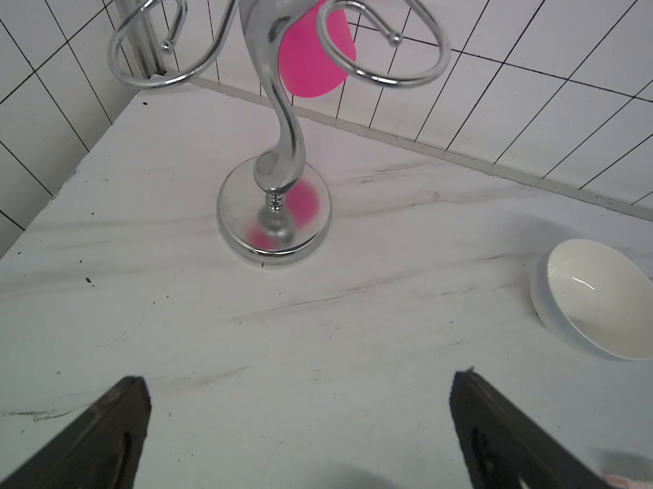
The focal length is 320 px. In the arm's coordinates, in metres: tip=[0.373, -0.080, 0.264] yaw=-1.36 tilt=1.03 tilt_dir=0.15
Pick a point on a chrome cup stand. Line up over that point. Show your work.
Chrome cup stand: at (272, 196)
Spot straight below the gripper: (260, 408)
Gap right in the picture: about 0.004 m
Gap up in the picture: about 0.202 m
Picture right, in the arm's axes = (cos(yaw), sin(yaw)) = (cos(-1.36), sin(-1.36)) = (0.209, -0.978)
Picture up, in the arm's axes = (-sin(yaw), cos(yaw)) = (0.978, 0.209)
Move = gap right * picture right + gap up * picture up = 0.004 * (0.209, -0.978) + 0.202 * (0.978, 0.209) = (0.198, 0.038) m
New position = tip + move = (0.373, -0.080) + (0.198, 0.038) = (0.571, -0.042) m
Distance to move = sqrt(0.198^2 + 0.038^2) = 0.202 m
Lined up before moving (within 0.02 m)? 0.202 >= 0.02, so no
